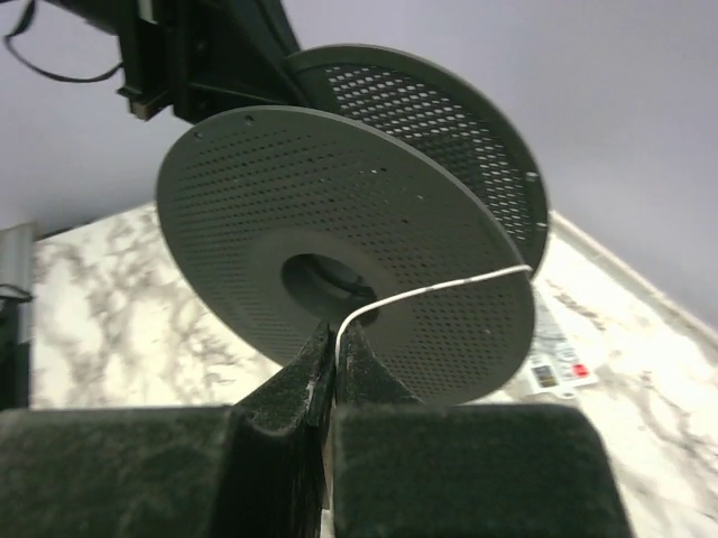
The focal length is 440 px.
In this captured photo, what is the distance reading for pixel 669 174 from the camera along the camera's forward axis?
0.498 metres

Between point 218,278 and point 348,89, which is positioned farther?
point 218,278

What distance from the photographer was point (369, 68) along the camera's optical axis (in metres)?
0.201

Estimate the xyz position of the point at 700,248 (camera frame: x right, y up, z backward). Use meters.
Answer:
(0.388, 0.028, -0.499)

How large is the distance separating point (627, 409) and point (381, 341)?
36.3 cm

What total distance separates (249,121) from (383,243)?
7.0 cm

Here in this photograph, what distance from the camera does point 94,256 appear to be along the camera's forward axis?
680 mm

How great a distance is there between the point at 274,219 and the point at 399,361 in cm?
10.3

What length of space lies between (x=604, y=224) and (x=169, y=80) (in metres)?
0.588

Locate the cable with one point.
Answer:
(447,285)

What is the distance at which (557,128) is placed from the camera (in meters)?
0.617

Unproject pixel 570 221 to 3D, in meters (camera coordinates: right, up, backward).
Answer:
(0.315, 0.077, -0.662)

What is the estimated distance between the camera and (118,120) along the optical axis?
2.335 ft

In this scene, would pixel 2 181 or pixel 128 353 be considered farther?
pixel 2 181

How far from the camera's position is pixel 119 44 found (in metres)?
0.192

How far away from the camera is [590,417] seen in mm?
451

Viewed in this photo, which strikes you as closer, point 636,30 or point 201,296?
point 201,296

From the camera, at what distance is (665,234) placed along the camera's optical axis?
1.741 ft
